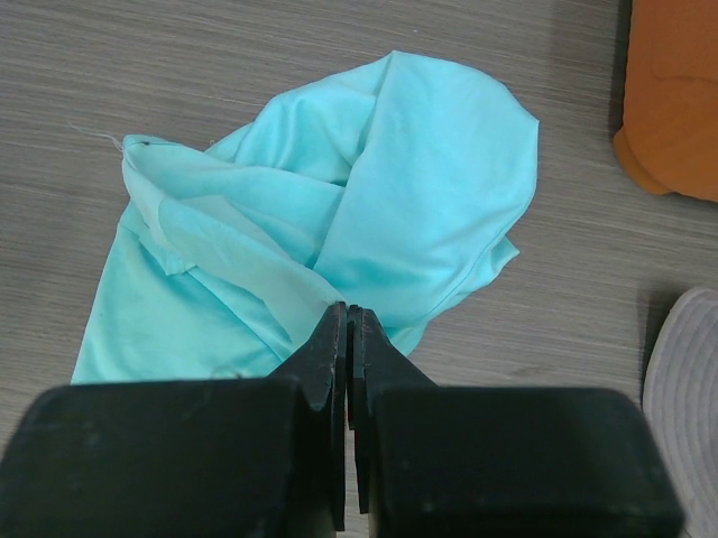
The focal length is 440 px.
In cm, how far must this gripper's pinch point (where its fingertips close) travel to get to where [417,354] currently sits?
20.9

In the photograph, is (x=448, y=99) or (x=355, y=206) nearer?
(x=355, y=206)

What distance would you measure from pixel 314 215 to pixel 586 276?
23.6 cm

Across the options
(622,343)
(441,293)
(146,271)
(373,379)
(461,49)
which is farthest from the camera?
(461,49)

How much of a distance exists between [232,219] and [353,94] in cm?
15.5

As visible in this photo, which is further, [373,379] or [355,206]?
[355,206]

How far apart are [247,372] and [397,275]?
0.438 feet

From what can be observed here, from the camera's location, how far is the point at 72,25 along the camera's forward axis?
1.188ft

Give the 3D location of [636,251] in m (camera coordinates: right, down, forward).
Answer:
(0.241, -0.015, 0.380)

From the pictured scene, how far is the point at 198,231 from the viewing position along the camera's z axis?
22.3 cm

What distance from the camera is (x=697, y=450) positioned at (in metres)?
0.332

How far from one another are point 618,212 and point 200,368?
1.222 feet

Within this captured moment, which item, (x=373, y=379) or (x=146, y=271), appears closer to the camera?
(x=373, y=379)

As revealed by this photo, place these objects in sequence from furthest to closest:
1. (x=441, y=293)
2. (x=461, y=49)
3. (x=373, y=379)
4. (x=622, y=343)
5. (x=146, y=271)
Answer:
(x=461, y=49) > (x=622, y=343) > (x=146, y=271) > (x=441, y=293) > (x=373, y=379)

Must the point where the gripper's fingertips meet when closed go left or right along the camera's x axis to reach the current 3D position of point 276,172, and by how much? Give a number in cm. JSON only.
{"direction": "left", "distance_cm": 5.8}

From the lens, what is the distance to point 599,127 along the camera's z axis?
0.396m

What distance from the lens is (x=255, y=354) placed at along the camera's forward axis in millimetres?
325

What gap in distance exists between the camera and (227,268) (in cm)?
23.0

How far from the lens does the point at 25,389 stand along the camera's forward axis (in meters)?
0.315

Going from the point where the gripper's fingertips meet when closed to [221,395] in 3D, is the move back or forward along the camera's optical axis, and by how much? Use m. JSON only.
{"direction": "back", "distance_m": 0.115}

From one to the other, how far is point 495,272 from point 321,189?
5.39 inches

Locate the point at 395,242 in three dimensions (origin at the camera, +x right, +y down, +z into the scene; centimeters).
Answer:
(2.3, -1.7, 29.8)

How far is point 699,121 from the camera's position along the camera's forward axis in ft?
0.982

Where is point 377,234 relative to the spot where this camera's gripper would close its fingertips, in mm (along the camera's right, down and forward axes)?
(14, -41, 150)

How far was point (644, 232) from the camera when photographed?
0.384 m

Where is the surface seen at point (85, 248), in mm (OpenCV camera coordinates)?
(-211, -16, 335)

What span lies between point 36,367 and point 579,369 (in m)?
0.418
